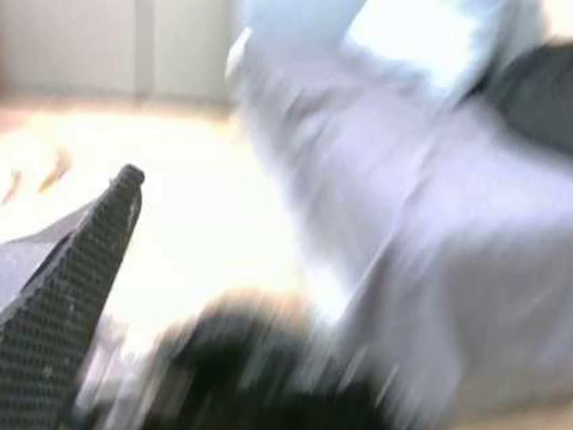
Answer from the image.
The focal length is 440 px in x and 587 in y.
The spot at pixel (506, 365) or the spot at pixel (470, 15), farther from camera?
the spot at pixel (470, 15)
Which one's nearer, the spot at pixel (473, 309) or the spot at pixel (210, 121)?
the spot at pixel (473, 309)
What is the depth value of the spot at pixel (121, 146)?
1.59 meters
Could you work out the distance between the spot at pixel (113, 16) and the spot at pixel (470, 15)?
1.23 meters
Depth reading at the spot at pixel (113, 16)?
1.63 meters
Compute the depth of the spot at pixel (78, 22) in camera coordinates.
1.61 meters
